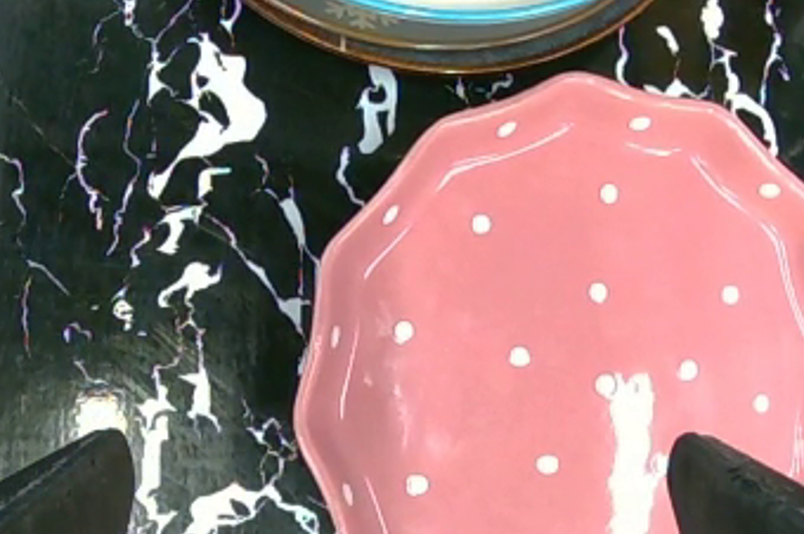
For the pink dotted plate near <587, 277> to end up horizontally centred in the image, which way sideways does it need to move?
Left
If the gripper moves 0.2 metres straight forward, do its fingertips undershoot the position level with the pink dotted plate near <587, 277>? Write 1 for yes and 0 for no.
0
